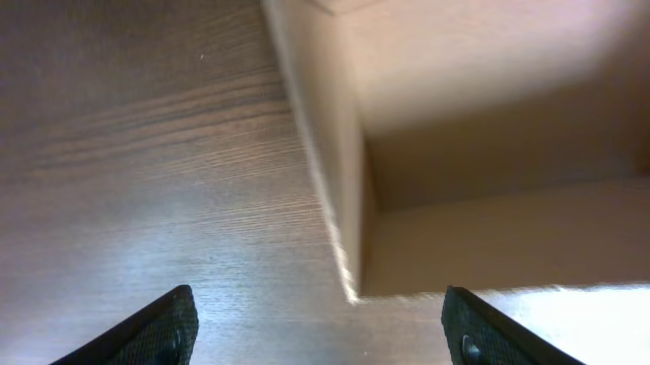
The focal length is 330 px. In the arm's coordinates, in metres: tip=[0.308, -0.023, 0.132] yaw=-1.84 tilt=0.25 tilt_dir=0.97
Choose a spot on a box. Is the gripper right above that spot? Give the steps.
Box: at (470, 104)
Spot straight below the gripper: (372, 165)
Error right in the picture ≈ 0.056 m
Error up in the picture ≈ 0.041 m
Picture right, in the arm's axes = (cos(yaw), sin(yaw)) = (cos(-1.84), sin(-1.84)) = (-0.266, -0.964)
Picture up, in the arm's axes = (-sin(yaw), cos(yaw)) = (0.964, -0.266)
Move = error right · picture right + error up · picture up = 0.056 · (-0.266, -0.964) + 0.041 · (0.964, -0.266) = (0.025, -0.065) m
Target = tip + move = (0.308, -0.023) + (0.025, -0.065) = (0.333, -0.088) m
Distance to move = √(0.025² + (-0.065)²) = 0.070 m
Lined up (within 0.02 m)? 0.070 ≥ 0.02, so no
